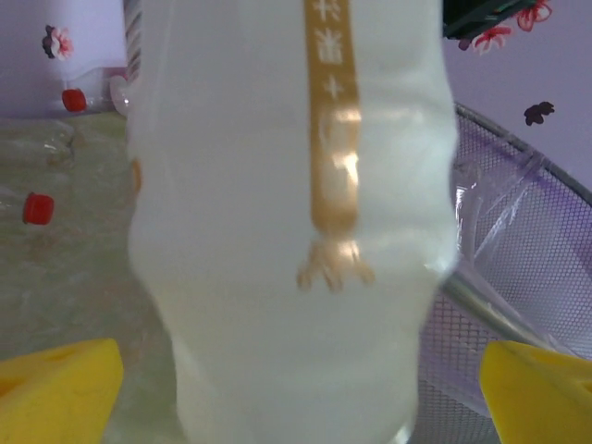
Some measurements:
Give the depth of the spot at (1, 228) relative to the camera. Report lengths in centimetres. Estimated at 37.2 centimetres.
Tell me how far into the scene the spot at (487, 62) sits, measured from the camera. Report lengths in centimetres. Looks like 59.1 centimetres.
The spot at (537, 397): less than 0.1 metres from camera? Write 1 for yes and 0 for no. 1
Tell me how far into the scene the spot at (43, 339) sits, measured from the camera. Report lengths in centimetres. About 31.8 centimetres.
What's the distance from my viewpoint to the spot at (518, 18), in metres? Looks like 0.550 metres.
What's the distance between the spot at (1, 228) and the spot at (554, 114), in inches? 29.7 inches
